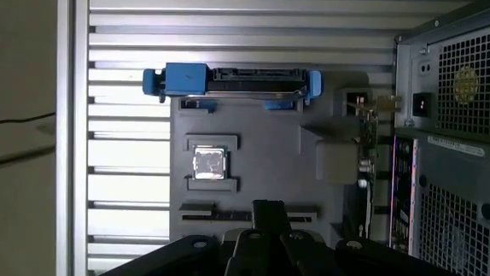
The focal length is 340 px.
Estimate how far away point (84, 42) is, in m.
0.376
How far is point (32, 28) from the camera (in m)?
1.180
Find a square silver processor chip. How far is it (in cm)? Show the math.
Location: (208, 159)
Endpoints: (209, 147), (209, 179)
Size in the image = 179 - 147 = 32 px
True size ≈ 3.4 cm
Depth = focal length × true size / size in the image = 340 × 3.4 / 32 = 36.1 cm
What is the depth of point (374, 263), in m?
0.099
